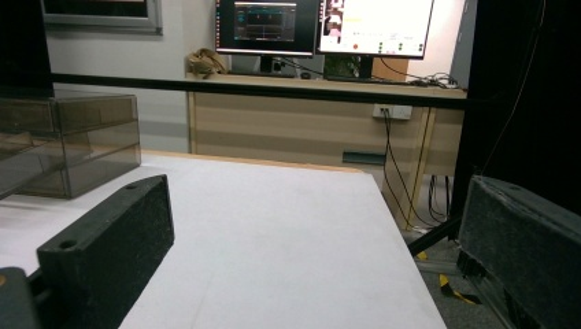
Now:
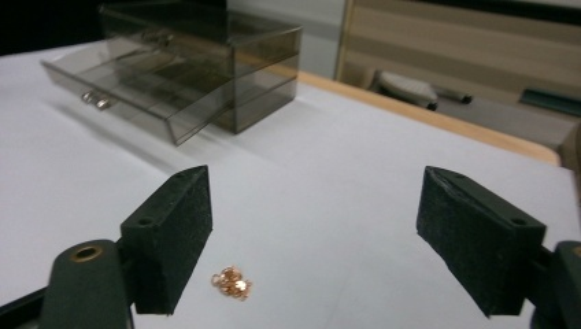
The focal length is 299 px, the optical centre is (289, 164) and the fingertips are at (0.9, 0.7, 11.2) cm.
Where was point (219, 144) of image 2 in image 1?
[48, 210]
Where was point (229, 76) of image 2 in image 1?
[55, 134]
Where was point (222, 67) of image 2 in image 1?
[46, 124]
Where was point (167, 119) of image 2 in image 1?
out of view
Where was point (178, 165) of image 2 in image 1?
out of view
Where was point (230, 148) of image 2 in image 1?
[64, 212]
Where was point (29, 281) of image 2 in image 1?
out of view
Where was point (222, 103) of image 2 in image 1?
[49, 166]
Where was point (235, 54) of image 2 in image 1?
[60, 110]
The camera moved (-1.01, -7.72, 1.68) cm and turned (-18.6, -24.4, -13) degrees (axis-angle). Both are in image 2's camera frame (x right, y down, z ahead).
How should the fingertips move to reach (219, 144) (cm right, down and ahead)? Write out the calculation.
Match in image 1: (48, 210)
Lens distortion: small
With the camera's turn undone = (48, 210) rotated by (18.6, 24.4, 13) degrees = (215, 79)
Shift in y = 79 - 144 = -65 px
Pixels from centre = 79 - 164 = -85 px
Depth = (focal length * move down - pixels from centre * move ahead) / shift = (299 * (-7.72) - (-85) * 1.68) / (-65) = (-2308.28 - (-142.8)) / (-65) = -2165.48 / (-65) = 33.3 cm
Right of the camera = (x - centre x) * depth / focal length = (219 - 289) * 33.3 / 299 = -7.8 cm
Down from the camera = (y - centre y) * depth / focal length = (144 - 164) * 33.3 / 299 = -2.2 cm
From the fingertips = (right, down, depth) - fingertips = (-7.8, -2.2, 33.3) - (0.9, 0.7, 11.2) = (-8.7, -2.9, 22.1) cm
Would the fingertips close on that exact spot? no
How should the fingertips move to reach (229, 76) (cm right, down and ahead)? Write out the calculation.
Match in image 1: (55, 134)
Lens distortion: small
With the camera's turn undone = (55, 134) rotated by (18.6, 24.4, 13) degrees = (224, 10)
Shift in y = 10 - 76 = -66 px
Pixels from centre = 10 - 164 = -154 px
Depth = (focal length * move down - pixels from centre * move ahead) / shift = (299 * (-7.72) - (-154) * 1.68) / (-66) = (-2308.28 - (-258.72)) / (-66) = -2049.56 / (-66) = 31.1 cm
Right of the camera = (x - centre x) * depth / focal length = (229 - 289) * 31.1 / 299 = -6.2 cm
Down from the camera = (y - centre y) * depth / focal length = (76 - 164) * 31.1 / 299 = -9.2 cm
From the fingertips = (right, down, depth) - fingertips = (-6.2, -9.2, 31.1) - (0.9, 0.7, 11.2) = (-7.1, -9.9, 19.9) cm
Would the fingertips close on that exact spot? no
